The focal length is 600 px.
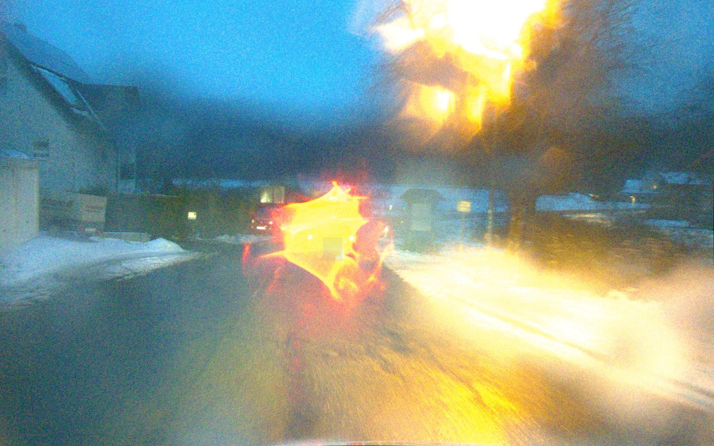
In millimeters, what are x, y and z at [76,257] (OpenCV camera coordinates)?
(-8107, 1025, 16994)

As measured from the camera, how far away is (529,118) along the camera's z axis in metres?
17.3

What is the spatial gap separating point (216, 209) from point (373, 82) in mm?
13831

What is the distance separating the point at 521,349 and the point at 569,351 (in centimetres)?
69

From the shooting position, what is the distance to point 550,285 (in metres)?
12.4

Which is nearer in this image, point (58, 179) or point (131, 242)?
point (131, 242)

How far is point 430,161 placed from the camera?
21294mm

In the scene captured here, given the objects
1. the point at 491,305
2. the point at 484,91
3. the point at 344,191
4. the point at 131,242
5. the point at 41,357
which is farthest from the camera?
the point at 344,191

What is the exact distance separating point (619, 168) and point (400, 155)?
712 cm

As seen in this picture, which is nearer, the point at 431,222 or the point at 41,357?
the point at 41,357

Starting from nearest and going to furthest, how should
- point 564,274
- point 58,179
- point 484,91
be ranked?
point 564,274
point 484,91
point 58,179

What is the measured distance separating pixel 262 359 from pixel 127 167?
32.1m

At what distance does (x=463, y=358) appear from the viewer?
694cm

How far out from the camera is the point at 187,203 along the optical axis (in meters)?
27.9

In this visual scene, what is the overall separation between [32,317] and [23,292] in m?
2.73

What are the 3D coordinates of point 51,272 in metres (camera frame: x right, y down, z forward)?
(-7.41, 1.22, 14.27)

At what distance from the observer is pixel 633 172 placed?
62.8 ft

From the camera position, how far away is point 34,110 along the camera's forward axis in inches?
1232

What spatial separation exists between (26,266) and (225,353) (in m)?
9.69

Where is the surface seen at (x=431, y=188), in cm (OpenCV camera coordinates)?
(324, -140, 2821)

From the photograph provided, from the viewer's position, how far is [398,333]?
8.35m

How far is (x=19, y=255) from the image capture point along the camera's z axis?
622 inches

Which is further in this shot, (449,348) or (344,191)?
(344,191)
